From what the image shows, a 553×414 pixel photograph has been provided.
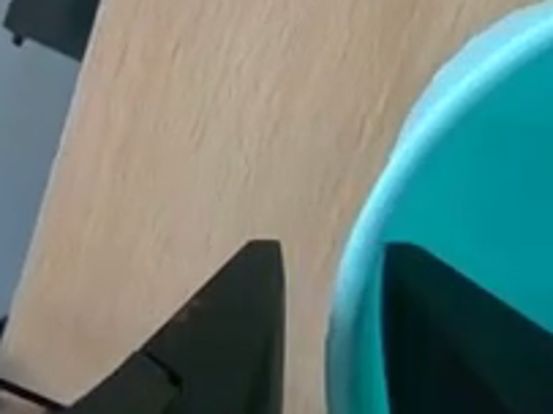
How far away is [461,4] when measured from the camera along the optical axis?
0.570 ft

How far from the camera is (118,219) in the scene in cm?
20.1

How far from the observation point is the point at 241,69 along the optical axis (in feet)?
0.614

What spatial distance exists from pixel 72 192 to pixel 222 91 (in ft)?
0.141

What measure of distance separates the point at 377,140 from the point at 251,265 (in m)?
0.092

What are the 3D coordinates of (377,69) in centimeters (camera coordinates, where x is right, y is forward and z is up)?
(2.1, 18.1, 2.9)

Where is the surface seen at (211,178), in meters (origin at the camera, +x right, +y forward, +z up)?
(-0.014, 0.194, 0.007)

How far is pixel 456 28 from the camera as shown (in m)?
0.176

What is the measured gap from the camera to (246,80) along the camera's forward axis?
0.187 metres

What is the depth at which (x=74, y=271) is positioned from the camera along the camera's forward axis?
0.206 metres

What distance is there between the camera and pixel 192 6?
7.33 inches

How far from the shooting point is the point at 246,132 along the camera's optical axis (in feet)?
0.623

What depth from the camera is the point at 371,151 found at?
185 mm

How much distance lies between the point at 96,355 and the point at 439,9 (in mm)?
111

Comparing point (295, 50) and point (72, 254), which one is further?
point (72, 254)

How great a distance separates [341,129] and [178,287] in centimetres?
5.2

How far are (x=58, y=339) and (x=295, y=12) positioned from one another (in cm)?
9.5

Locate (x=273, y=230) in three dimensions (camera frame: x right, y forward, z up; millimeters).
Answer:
(-1, 194, -5)

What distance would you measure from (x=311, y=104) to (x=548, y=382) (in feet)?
0.396
